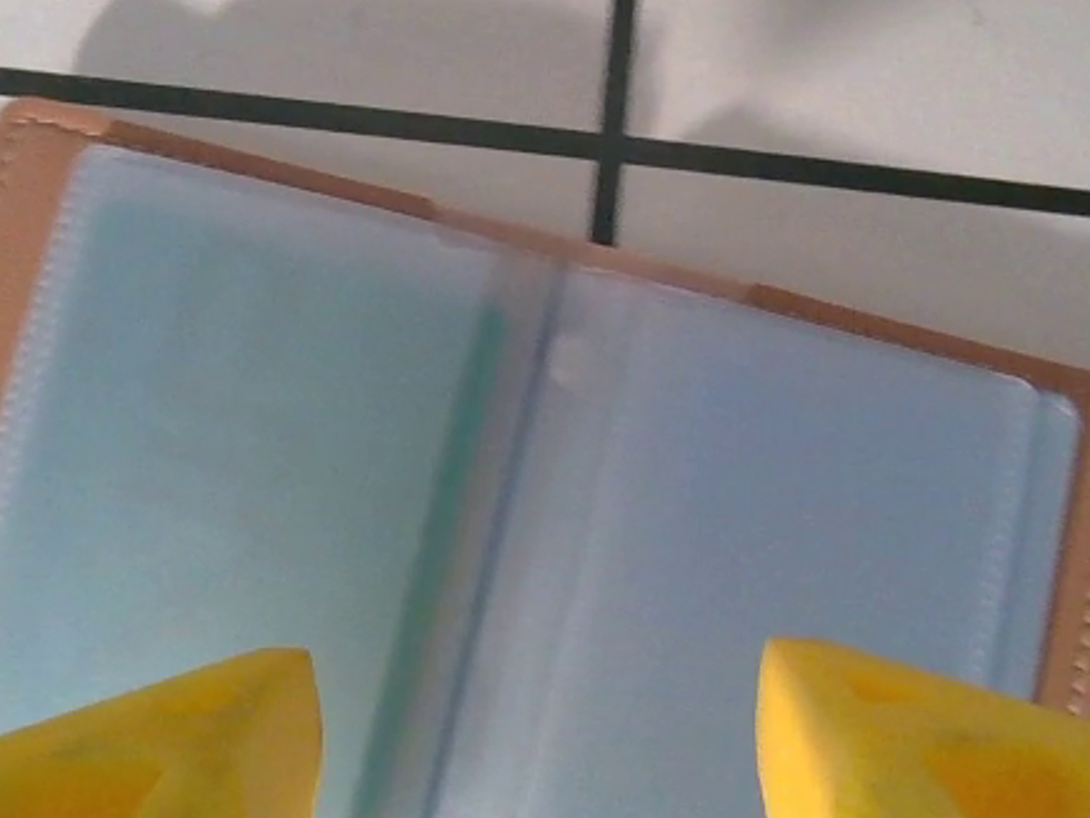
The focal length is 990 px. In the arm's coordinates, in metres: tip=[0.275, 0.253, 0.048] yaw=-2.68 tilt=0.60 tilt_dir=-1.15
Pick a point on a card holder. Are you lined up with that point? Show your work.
Card holder: at (491, 476)
Going straight down, the gripper lands at: (528, 645)
Gap right in the image ≈ -0.005 m
Gap up in the image ≈ 0.020 m
Image right, in the arm's axes = (cos(yaw), sin(yaw)) = (cos(-2.68), sin(-2.68)) = (-0.895, -0.445)
Image up, in the arm's axes = (-sin(yaw), cos(yaw)) = (0.445, -0.895)
Move = gap right · image right + gap up · image up = -0.005 · (-0.895, -0.445) + 0.020 · (0.445, -0.895) = (0.013, -0.016) m
Target = tip + move = (0.275, 0.253) + (0.013, -0.016) = (0.288, 0.237) m
Length of the move = √(0.013² + (-0.016)²) = 0.021 m
Lined up (within 0.02 m)? 0.021 ≥ 0.02, so no
